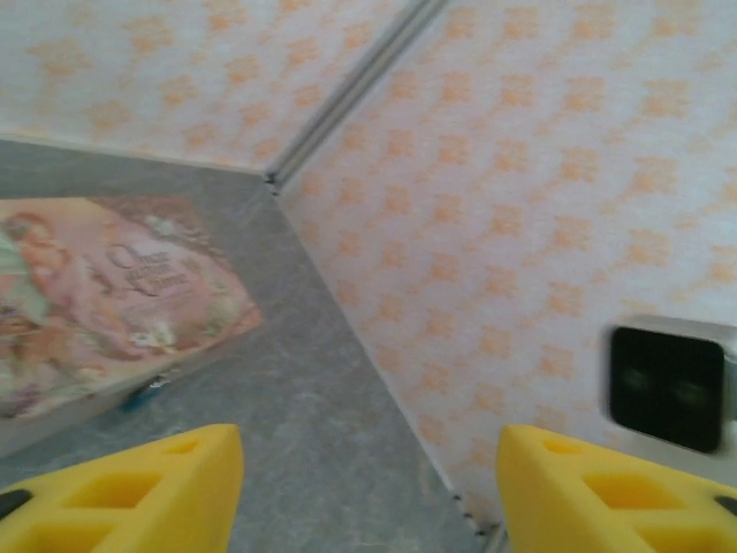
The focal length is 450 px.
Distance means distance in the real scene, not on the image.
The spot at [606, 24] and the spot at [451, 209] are 31.5 cm apart.
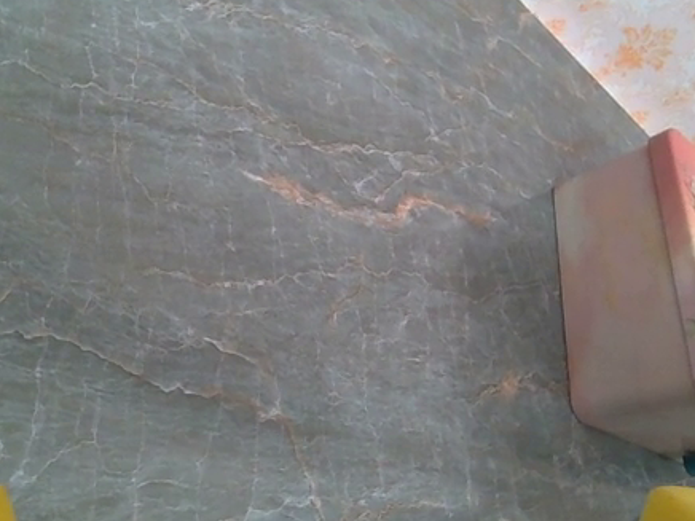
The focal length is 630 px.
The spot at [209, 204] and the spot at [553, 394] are 23.7 cm apart.
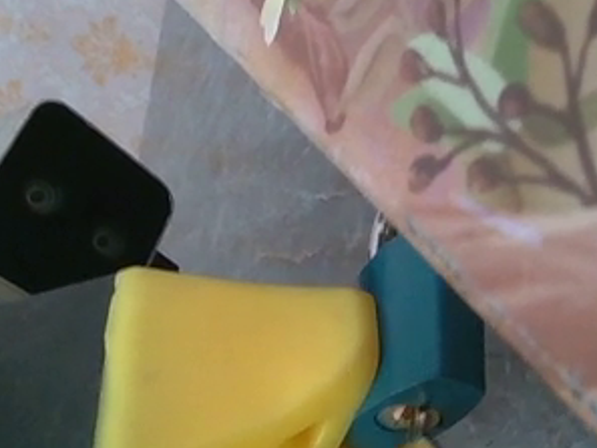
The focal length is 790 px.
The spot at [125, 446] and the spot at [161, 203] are 11.0 cm apart.
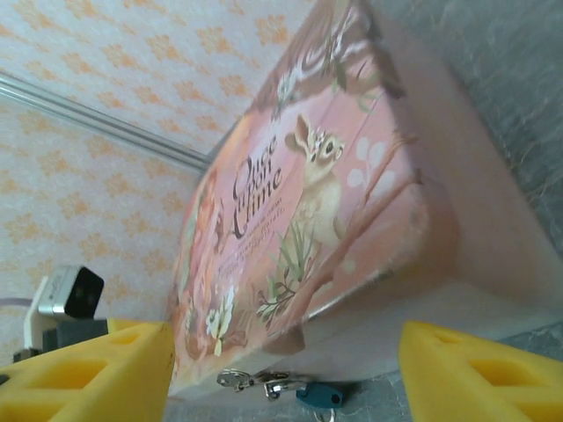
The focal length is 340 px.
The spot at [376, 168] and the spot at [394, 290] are 3.5 cm apart.
